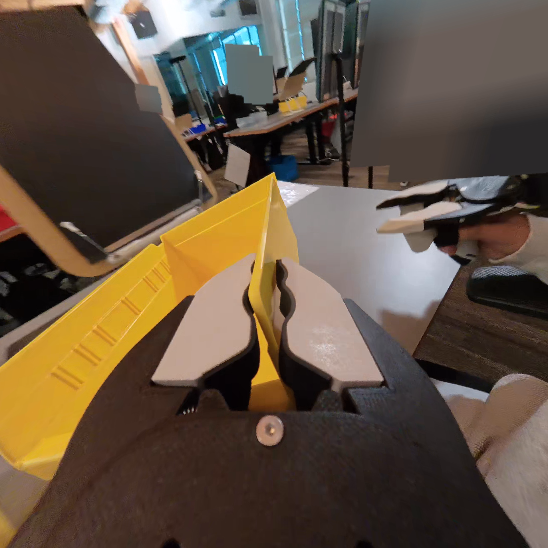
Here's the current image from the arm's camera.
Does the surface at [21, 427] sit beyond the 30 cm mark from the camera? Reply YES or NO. NO
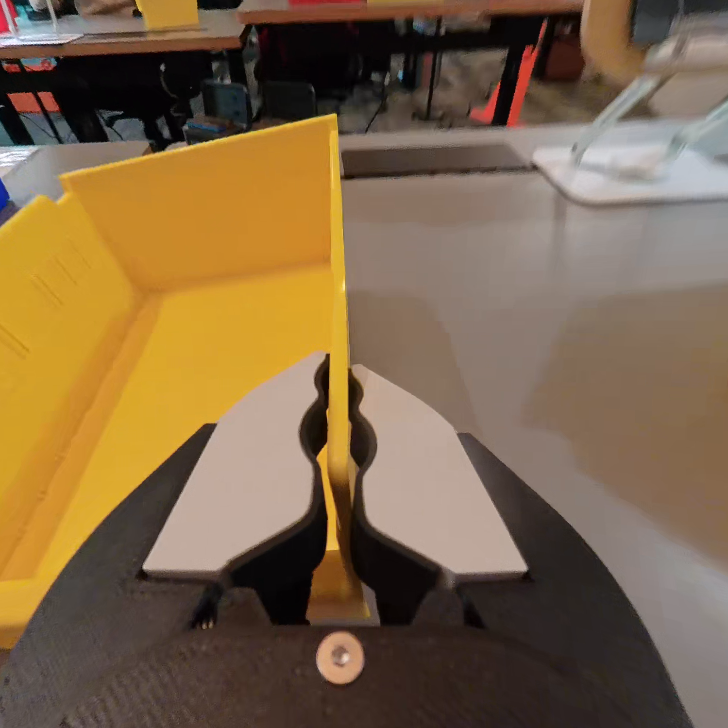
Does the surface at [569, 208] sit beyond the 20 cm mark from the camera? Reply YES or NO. YES
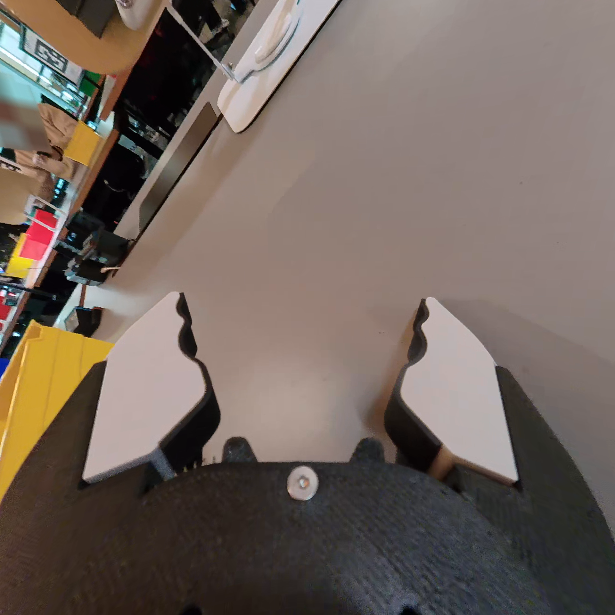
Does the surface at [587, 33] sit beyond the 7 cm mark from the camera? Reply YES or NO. YES
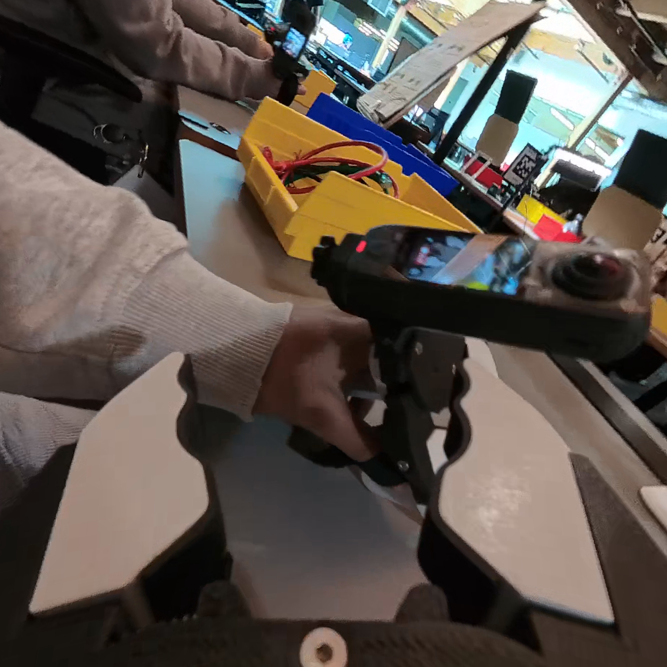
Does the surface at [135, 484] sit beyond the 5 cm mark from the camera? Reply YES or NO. YES
